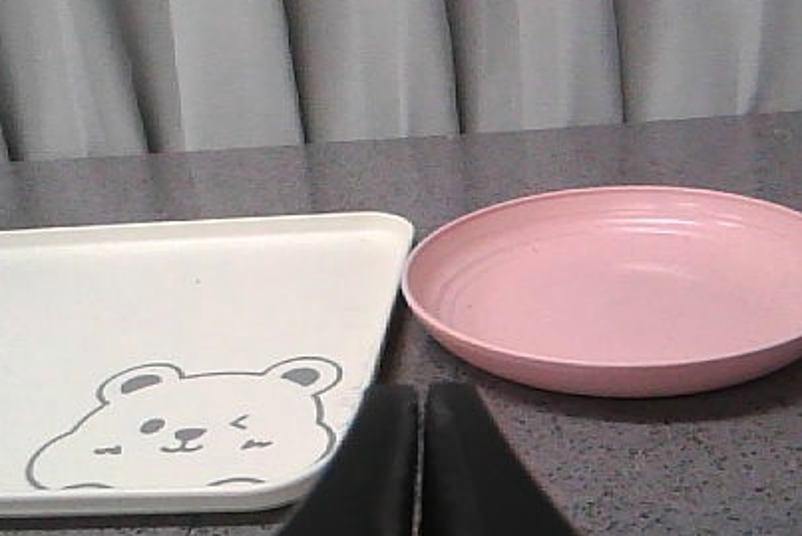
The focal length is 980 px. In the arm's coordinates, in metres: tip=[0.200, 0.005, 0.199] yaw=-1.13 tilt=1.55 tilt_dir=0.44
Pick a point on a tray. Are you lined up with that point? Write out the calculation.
Tray: at (170, 365)
Where the gripper would land if it went straight down: below the image
Gap right in the image ≈ -0.121 m
Gap up in the image ≈ 0.279 m
Image right, in the arm's axes = (cos(yaw), sin(yaw)) = (cos(-1.13), sin(-1.13)) = (0.427, -0.904)
Image up, in the arm's axes = (-sin(yaw), cos(yaw)) = (0.904, 0.427)
Move = gap right · image right + gap up · image up = -0.121 · (0.427, -0.904) + 0.279 · (0.904, 0.427) = (0.201, 0.229) m
Goal = tip + move = (0.200, 0.005) + (0.201, 0.229) = (0.401, 0.234) m
Length of the move = √(0.201² + 0.229²) = 0.305 m
Lined up (within 0.02 m)? 0.305 ≥ 0.02, so no
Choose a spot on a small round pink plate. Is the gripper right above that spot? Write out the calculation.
Small round pink plate: at (629, 289)
Where the gripper would land if it went straight down: below the image
Gap right in the image ≈ 0.089 m
Gap up in the image ≈ 0.315 m
Image right, in the arm's axes = (cos(yaw), sin(yaw)) = (cos(-1.13), sin(-1.13)) = (0.427, -0.904)
Image up, in the arm's axes = (-sin(yaw), cos(yaw)) = (0.904, 0.427)
Move = gap right · image right + gap up · image up = 0.089 · (0.427, -0.904) + 0.315 · (0.904, 0.427) = (0.323, 0.054) m
Goal = tip + move = (0.200, 0.005) + (0.323, 0.054) = (0.523, 0.059) m
Length of the move = √(0.323² + 0.054²) = 0.327 m
Lined up (within 0.02 m)? 0.327 ≥ 0.02, so no
